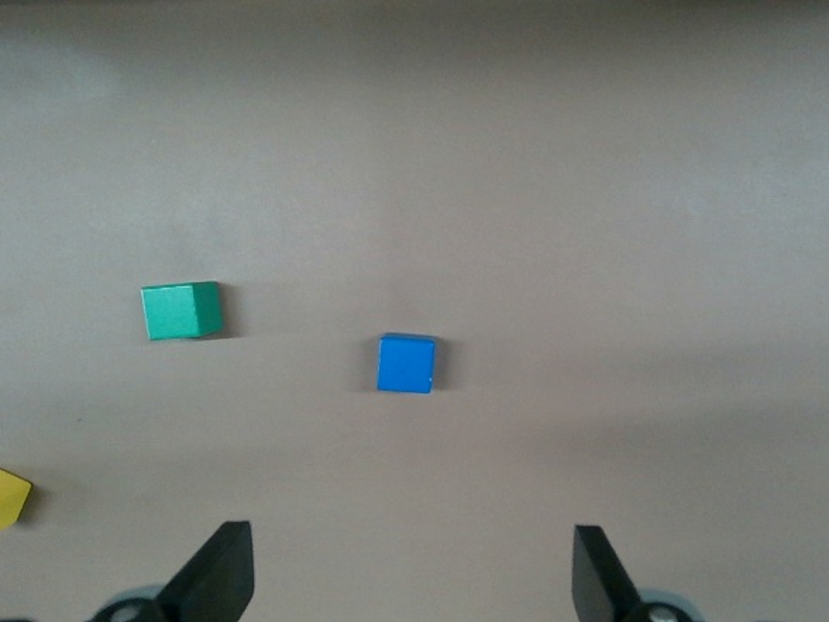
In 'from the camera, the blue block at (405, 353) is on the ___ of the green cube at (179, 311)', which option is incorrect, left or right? Left.
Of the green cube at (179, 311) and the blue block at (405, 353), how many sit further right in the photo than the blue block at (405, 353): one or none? None.
